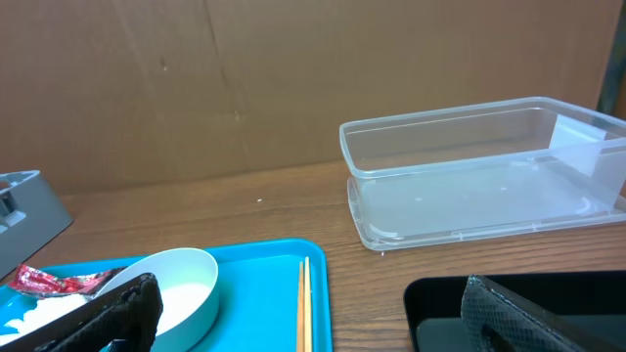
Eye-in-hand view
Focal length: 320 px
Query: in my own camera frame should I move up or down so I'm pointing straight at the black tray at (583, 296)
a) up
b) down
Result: b
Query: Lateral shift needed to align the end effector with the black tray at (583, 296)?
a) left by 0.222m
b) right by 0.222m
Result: b
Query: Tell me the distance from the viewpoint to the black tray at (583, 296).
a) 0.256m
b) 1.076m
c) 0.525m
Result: a
